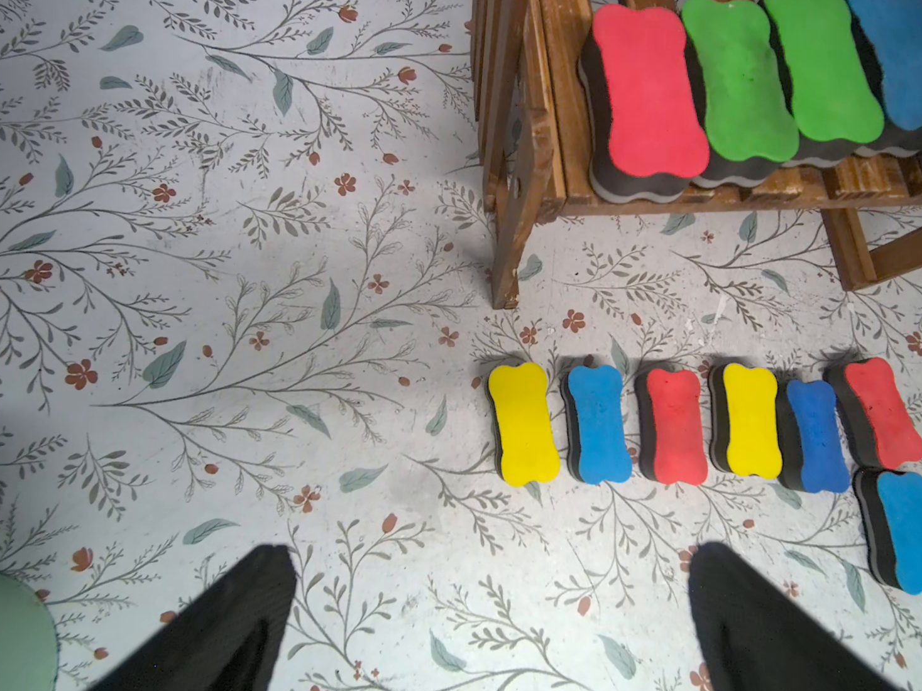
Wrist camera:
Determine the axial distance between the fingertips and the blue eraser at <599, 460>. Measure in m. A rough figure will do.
around 0.14 metres
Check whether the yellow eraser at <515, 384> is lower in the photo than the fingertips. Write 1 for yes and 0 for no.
0
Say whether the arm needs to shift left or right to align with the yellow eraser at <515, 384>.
right
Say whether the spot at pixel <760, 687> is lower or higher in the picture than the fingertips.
lower
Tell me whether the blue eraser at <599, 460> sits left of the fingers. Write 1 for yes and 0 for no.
0
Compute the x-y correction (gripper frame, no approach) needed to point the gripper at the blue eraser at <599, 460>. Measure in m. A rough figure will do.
right 0.07 metres, down 0.11 metres
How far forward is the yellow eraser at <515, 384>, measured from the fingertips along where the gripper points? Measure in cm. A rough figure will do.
around 17 centimetres
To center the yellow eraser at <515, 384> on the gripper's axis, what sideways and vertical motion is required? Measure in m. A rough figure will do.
right 0.02 metres, down 0.07 metres
